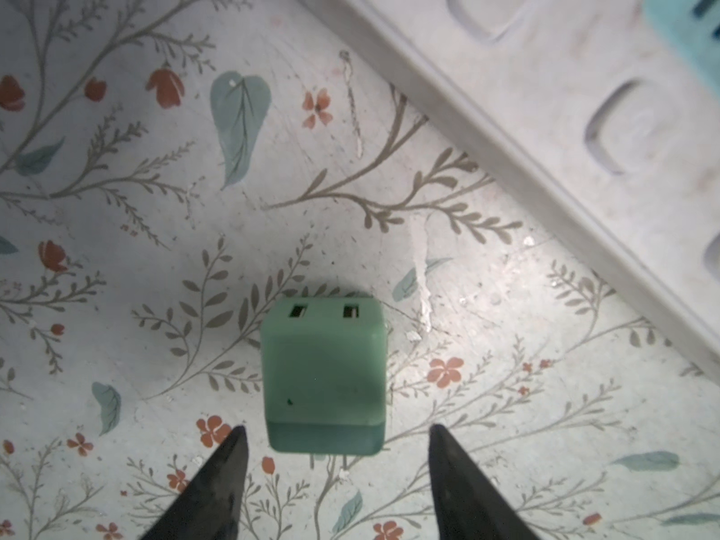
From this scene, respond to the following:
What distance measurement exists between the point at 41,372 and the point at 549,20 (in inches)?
8.28

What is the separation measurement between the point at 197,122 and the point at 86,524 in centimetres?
20.2

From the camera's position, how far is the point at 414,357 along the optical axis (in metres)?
0.12

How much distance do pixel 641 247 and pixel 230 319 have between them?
0.421 feet

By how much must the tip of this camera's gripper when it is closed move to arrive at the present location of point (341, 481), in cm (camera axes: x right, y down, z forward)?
(-0.1, 4.1, 4.7)

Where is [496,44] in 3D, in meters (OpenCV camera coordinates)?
(0.029, -0.045, 0.067)

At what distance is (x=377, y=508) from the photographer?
5.71 inches

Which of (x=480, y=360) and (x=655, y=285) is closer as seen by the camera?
(x=655, y=285)

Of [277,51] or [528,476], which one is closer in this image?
[277,51]

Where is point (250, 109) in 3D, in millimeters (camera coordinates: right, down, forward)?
(-36, -49, 96)

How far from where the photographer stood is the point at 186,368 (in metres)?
0.12

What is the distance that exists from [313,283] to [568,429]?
11.9cm

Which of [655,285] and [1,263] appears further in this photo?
[1,263]

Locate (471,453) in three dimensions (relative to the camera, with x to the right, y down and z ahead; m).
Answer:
(0.048, 0.074, 0.136)

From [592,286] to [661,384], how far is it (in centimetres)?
5.0

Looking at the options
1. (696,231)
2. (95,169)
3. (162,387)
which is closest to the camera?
(696,231)

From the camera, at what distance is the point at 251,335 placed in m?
0.12

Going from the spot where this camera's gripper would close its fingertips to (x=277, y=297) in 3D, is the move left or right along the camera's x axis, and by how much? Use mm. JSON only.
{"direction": "left", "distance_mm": 24}

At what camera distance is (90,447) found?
0.14 m

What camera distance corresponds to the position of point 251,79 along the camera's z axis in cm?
9.4

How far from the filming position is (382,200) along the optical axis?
105mm

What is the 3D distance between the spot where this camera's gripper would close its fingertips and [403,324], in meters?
0.05

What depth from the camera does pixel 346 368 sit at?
0.308 ft

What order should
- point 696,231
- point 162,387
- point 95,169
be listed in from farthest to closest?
point 162,387 > point 95,169 > point 696,231

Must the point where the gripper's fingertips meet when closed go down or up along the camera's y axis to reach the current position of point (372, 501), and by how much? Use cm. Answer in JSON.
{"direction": "down", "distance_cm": 5.2}

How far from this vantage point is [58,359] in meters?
0.12

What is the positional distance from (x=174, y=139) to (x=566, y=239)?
0.13 m
